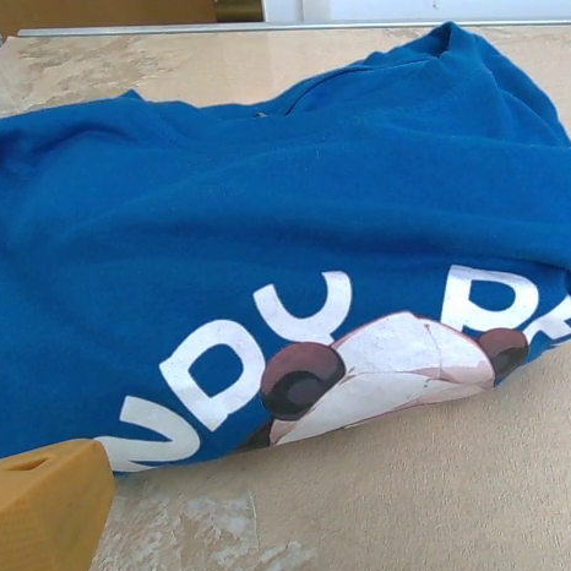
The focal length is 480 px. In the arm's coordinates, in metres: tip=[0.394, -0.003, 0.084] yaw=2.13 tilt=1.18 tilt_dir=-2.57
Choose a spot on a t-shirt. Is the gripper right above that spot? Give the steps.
T-shirt: at (190, 283)
Where the gripper would land: (345, 541)
Gap right in the picture ≈ -0.048 m
Gap up in the picture ≈ 0.059 m
Picture right, in the arm's axes = (cos(yaw), sin(yaw)) = (cos(2.13), sin(2.13)) = (-0.531, 0.848)
Picture up, in the arm's axes = (-sin(yaw), cos(yaw)) = (-0.848, -0.531)
Move = gap right × picture right + gap up × picture up = -0.048 × (-0.531, 0.848) + 0.059 × (-0.848, -0.531) = (-0.025, -0.072) m
New position = tip + move = (0.394, -0.003) + (-0.025, -0.072) = (0.369, -0.075) m
Distance to move = √((-0.025)² + (-0.072)²) = 0.076 m
Lined up (within 0.02 m)? 0.076 ≥ 0.02, so no
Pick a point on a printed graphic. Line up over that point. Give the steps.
Printed graphic: at (400, 363)
Where the gripper would land: (345, 541)
Gap right in the picture ≈ 0.017 m
Gap up in the picture ≈ 0.040 m
Picture right, in the arm's axes = (cos(yaw), sin(yaw)) = (cos(2.13), sin(2.13)) = (-0.531, 0.848)
Picture up, in the arm's axes = (-sin(yaw), cos(yaw)) = (-0.848, -0.531)
Move = gap right × picture right + gap up × picture up = 0.017 × (-0.531, 0.848) + 0.040 × (-0.848, -0.531) = (-0.043, -0.007) m
New position = tip + move = (0.394, -0.003) + (-0.043, -0.007) = (0.351, -0.010) m
Distance to move = √((-0.043)² + (-0.007)²) = 0.044 m
Already lined up (within 0.02 m)? 0.044 ≥ 0.02, so no
